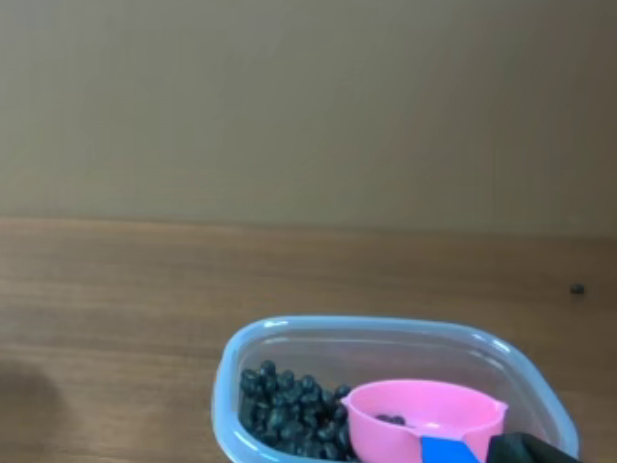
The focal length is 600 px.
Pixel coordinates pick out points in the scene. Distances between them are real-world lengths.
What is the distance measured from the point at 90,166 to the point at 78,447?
0.35 metres

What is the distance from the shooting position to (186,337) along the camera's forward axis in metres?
0.44

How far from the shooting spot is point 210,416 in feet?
1.20

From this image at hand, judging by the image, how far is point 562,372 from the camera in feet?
1.48

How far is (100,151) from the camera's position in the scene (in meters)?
0.59

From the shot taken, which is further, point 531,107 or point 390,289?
point 531,107

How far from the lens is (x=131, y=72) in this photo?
564mm

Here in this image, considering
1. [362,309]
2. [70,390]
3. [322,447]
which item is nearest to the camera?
[322,447]

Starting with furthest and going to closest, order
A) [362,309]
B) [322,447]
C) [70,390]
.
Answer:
[362,309], [70,390], [322,447]

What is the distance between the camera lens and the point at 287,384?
33.0 cm

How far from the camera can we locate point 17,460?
1.023 feet

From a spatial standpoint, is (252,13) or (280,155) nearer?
(252,13)

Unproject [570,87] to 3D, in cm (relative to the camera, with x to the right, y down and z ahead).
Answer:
(24.3, -13.6, 61.1)

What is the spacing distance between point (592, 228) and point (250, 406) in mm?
502

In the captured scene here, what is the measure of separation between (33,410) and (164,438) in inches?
3.41

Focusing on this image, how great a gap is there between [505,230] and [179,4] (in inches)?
15.96

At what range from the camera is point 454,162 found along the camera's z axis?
0.63m

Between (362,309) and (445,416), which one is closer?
(445,416)

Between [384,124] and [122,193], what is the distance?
0.28m

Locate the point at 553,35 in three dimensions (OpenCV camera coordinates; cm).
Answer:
(22.0, -17.9, 58.9)

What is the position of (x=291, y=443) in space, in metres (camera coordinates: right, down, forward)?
(-0.009, 0.104, 0.292)

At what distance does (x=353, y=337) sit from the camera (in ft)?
1.12

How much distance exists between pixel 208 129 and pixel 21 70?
0.19m
